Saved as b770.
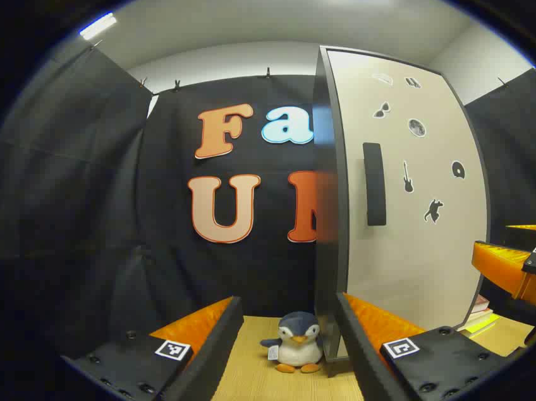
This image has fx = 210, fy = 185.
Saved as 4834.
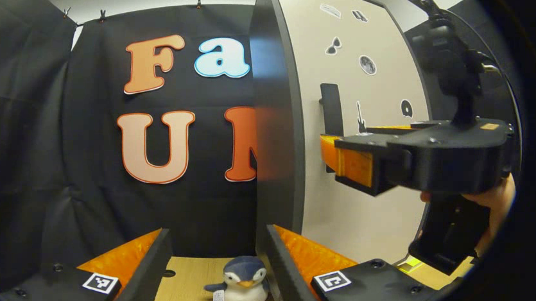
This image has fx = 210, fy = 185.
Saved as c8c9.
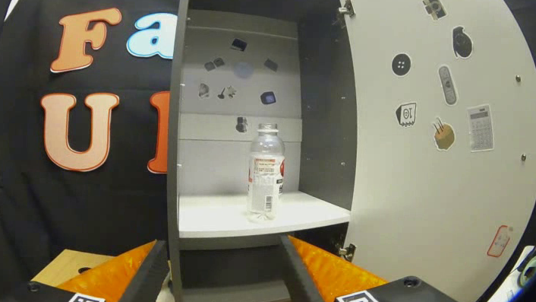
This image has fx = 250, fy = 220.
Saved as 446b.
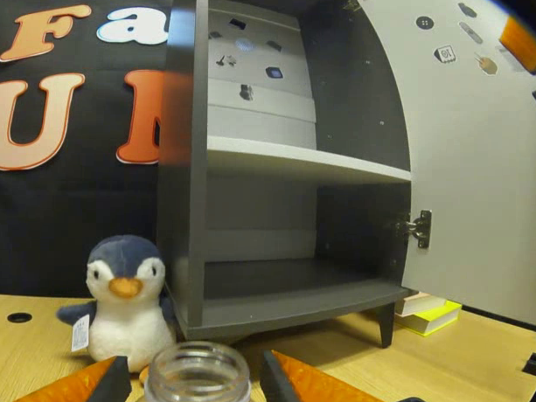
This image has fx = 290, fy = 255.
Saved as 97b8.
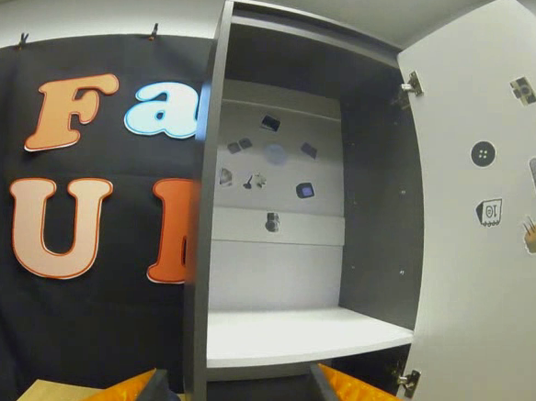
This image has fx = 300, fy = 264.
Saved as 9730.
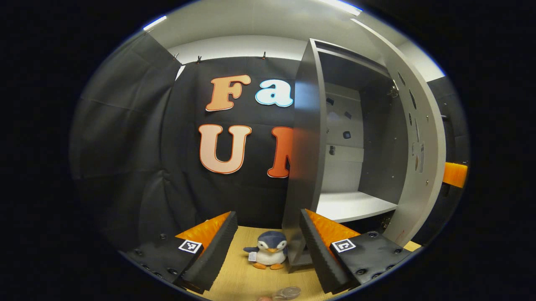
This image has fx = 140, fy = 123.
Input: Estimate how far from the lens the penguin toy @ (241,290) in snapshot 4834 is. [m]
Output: 0.400 m
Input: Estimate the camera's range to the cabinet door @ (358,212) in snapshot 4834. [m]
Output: 0.338 m
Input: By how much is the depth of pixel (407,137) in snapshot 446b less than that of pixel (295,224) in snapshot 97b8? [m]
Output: 0.217 m
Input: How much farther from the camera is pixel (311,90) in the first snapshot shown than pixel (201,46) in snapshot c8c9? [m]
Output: 0.271 m
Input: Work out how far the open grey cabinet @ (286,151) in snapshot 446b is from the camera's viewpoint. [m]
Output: 0.303 m
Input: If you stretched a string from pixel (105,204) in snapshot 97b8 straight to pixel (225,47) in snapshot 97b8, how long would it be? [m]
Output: 0.554 m
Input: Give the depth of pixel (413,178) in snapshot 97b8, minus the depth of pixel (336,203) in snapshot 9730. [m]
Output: 0.100 m
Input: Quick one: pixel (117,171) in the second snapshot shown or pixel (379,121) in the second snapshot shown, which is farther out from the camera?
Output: Pixel (117,171) in the second snapshot shown
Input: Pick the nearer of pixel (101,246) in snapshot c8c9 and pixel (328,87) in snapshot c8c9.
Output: Pixel (328,87) in snapshot c8c9
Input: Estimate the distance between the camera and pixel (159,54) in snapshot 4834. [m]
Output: 0.708 m
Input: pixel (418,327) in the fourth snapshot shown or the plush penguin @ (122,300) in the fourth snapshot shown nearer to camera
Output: The plush penguin @ (122,300) in the fourth snapshot shown
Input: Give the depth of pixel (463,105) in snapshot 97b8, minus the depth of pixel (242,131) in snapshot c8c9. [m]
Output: -0.295 m
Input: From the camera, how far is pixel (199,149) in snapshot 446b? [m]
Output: 0.257 m
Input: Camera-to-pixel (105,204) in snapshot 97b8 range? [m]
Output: 0.689 m
